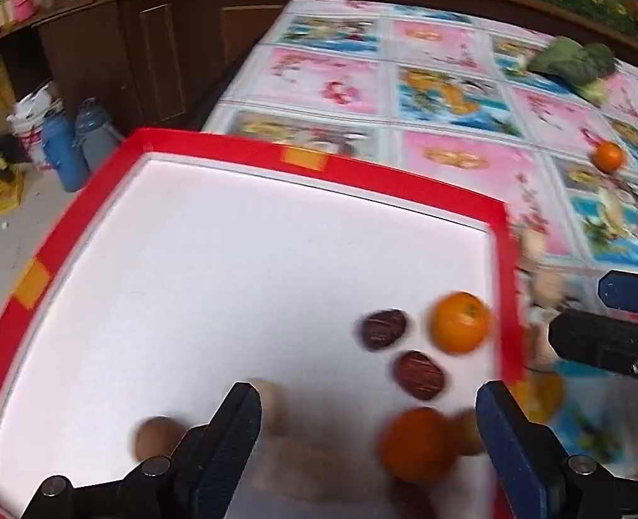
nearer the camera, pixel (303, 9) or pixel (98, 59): Pixel (303, 9)
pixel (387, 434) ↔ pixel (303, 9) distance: 0.59m
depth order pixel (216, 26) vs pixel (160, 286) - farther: Pixel (216, 26)
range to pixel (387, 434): 0.15m
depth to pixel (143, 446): 0.14m
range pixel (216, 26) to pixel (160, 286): 1.32m
